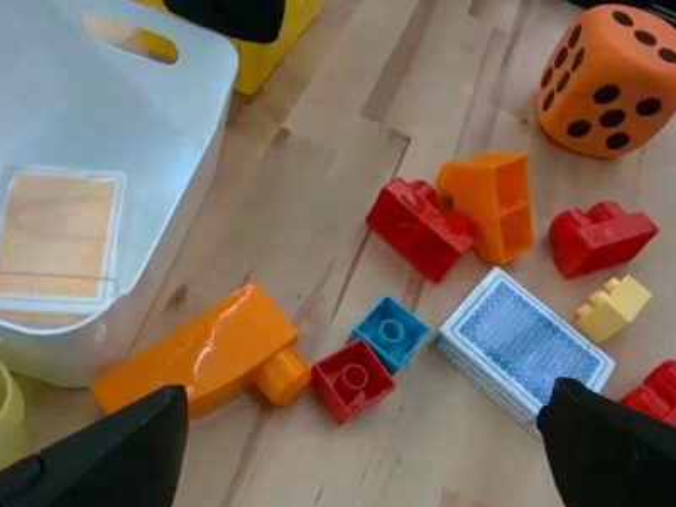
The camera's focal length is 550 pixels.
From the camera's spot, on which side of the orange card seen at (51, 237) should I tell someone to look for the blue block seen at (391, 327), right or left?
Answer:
Right
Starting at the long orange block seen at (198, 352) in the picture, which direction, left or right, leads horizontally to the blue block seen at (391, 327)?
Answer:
Right
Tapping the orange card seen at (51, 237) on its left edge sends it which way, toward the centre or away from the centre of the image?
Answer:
Toward the centre
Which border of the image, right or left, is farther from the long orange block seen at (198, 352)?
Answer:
Right
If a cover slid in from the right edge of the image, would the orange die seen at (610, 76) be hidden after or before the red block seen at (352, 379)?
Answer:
Before
